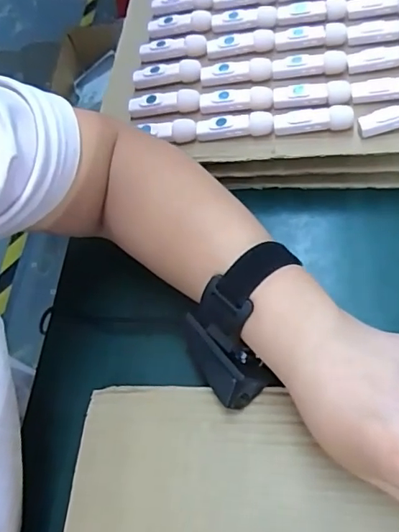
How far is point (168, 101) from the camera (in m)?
0.448
